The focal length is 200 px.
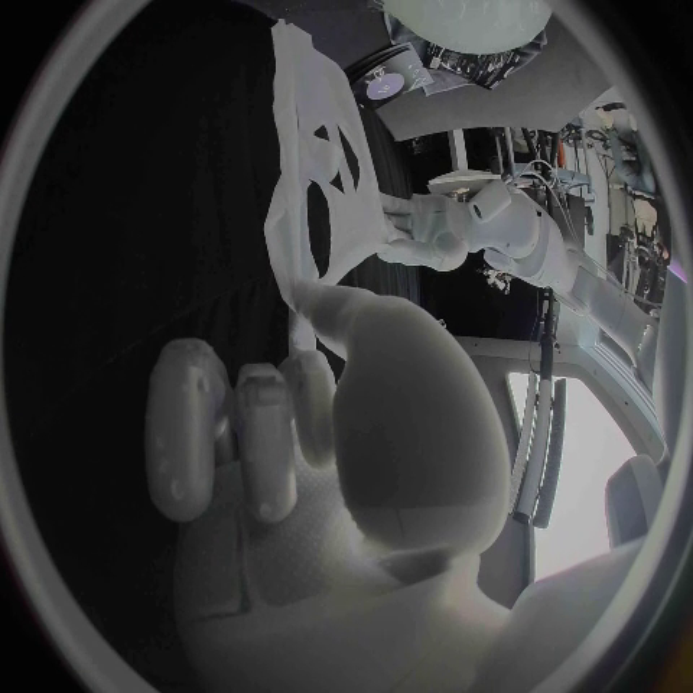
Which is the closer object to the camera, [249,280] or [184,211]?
[184,211]

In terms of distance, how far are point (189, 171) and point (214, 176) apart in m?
0.062

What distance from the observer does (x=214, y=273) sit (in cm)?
36.9

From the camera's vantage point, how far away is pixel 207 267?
1.159ft

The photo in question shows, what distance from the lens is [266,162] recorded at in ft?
1.445

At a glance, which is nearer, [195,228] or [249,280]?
[195,228]

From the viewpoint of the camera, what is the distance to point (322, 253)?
0.708m

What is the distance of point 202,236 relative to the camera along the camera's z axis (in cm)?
33.5

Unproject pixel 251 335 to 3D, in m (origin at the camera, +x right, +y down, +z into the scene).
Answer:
(-0.228, -0.021, 0.465)

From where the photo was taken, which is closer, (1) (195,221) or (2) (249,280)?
(1) (195,221)

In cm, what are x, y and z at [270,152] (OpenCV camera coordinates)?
(-20.9, -46.0, 44.4)

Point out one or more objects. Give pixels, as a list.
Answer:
- mask (311,160)

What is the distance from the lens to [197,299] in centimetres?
34.1

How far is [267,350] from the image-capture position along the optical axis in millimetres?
512

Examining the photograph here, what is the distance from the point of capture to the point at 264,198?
45.9 cm

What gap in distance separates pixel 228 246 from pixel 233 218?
0.058 meters

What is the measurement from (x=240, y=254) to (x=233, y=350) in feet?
0.617

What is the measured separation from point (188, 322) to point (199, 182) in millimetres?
253
